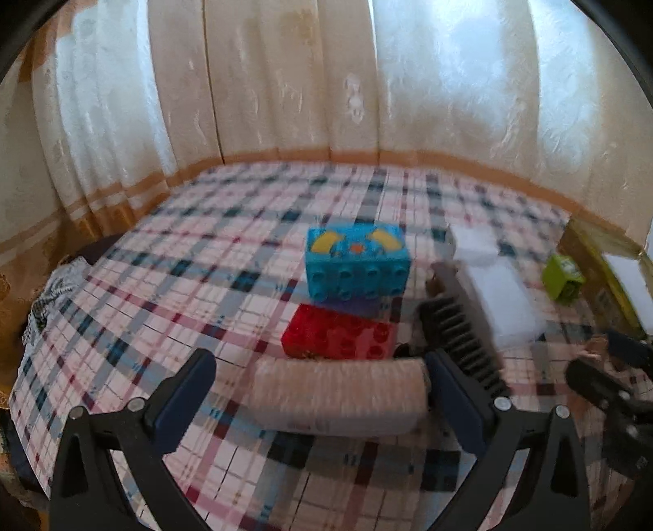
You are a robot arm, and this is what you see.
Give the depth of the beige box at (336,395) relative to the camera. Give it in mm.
Roughly 88 mm from the viewpoint.
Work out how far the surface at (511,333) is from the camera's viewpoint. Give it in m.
About 0.130 m.
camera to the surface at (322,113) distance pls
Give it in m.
Approximately 0.365 m.
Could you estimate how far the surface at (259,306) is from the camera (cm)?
Estimated at 18.5 cm.
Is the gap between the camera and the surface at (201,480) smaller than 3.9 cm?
No.
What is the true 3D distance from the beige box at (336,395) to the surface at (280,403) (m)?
Close to 0.023 m.
